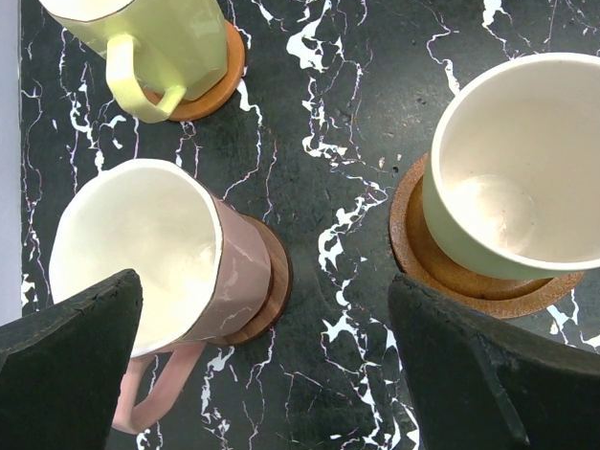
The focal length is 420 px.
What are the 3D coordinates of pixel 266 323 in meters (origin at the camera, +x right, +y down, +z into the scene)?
(-0.022, 0.063, 0.263)

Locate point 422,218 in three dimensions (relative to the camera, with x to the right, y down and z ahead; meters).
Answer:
(0.072, -0.004, 0.252)

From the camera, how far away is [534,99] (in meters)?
0.178

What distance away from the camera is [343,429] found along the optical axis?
24.9 cm

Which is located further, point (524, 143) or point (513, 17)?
point (513, 17)

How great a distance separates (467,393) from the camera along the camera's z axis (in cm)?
9.3

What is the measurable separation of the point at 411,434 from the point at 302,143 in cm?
19.5

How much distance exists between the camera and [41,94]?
0.348m

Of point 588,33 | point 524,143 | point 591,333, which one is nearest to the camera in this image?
point 524,143

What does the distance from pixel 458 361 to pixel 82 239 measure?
0.153 m

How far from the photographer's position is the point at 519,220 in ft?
0.791

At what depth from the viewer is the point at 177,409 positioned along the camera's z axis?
271mm

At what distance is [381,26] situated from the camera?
0.972ft

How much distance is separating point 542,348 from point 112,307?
10.8cm

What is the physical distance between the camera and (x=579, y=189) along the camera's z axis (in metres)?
0.197

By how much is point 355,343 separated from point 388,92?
167 millimetres

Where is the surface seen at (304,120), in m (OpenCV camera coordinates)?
(0.003, -0.074, 0.294)

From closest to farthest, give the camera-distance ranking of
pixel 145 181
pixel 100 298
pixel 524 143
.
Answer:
pixel 100 298
pixel 145 181
pixel 524 143

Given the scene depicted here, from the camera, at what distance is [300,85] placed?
0.984ft

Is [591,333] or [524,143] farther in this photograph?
[591,333]

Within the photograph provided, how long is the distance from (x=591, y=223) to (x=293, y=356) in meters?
0.173

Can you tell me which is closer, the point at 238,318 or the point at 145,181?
the point at 145,181

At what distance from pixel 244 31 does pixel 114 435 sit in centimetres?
31.3
